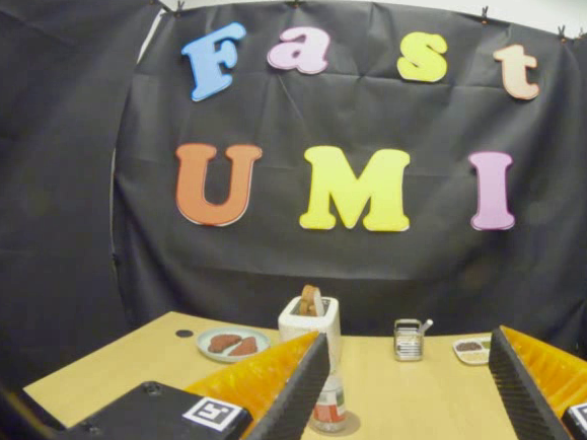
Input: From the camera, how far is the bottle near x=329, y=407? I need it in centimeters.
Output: Depth: 48.2 centimeters.
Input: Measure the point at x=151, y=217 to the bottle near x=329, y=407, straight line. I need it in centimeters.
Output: Close to 93.6 centimeters.
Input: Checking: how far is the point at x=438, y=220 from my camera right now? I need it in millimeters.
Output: About 961 millimeters from the camera.
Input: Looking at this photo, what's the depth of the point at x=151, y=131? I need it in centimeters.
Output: Somewhere near 116.3 centimeters.
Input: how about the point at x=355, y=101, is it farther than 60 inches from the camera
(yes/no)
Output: no
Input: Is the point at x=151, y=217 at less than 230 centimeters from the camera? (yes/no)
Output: yes
